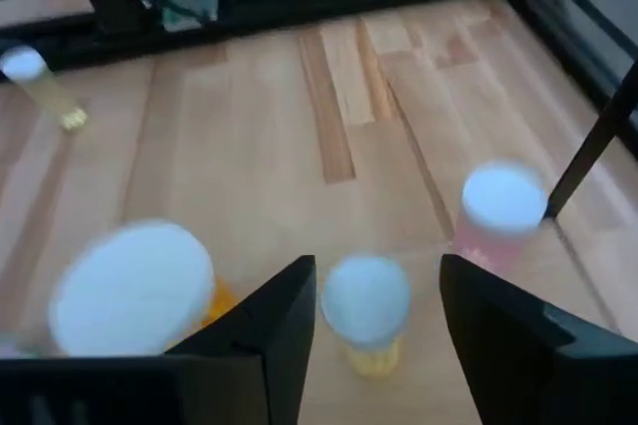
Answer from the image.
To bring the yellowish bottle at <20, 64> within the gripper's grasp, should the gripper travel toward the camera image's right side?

no

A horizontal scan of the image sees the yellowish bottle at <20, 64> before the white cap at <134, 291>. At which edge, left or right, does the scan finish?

right

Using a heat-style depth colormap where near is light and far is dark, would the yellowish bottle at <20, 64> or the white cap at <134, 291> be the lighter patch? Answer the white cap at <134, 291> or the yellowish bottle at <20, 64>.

the white cap

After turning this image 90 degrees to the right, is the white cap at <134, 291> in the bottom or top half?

top

